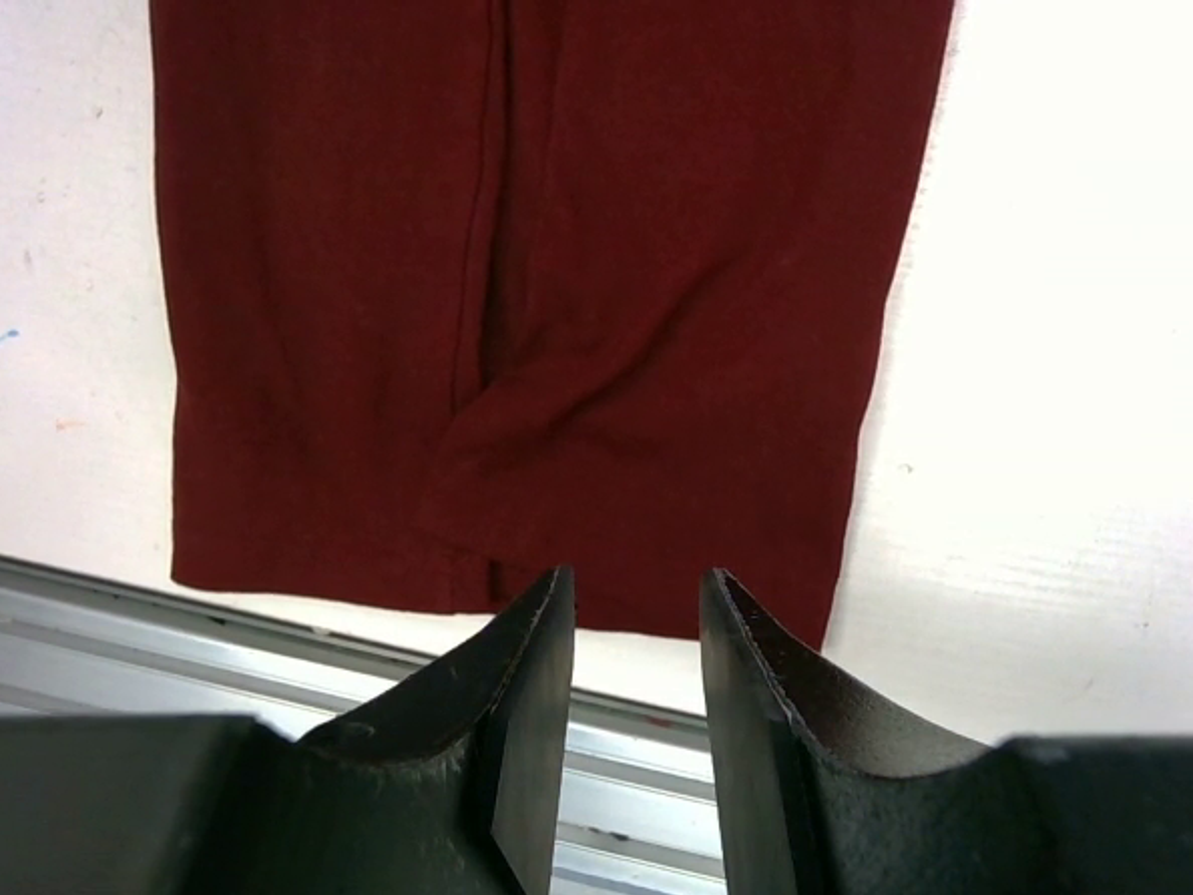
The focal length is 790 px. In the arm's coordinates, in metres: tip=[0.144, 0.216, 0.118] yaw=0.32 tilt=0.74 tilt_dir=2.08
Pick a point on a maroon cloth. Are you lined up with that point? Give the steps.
Maroon cloth: at (531, 271)
Spot straight below the gripper: (693, 502)
Error right in the picture ≈ -0.047 m
Error up in the picture ≈ 0.070 m
Picture right, in the arm's axes = (cos(yaw), sin(yaw)) = (cos(0.32), sin(0.32)) = (0.949, 0.315)
Picture up, in the arm's axes = (-sin(yaw), cos(yaw)) = (-0.315, 0.949)
Move = error right * picture right + error up * picture up = -0.047 * (0.949, 0.315) + 0.070 * (-0.315, 0.949) = (-0.067, 0.052) m
Target = tip + move = (0.144, 0.216) + (-0.067, 0.052) = (0.077, 0.268) m
Distance to move = sqrt((-0.067)^2 + 0.052^2) = 0.085 m
Lined up (within 0.02 m)? 0.085 >= 0.02, so no
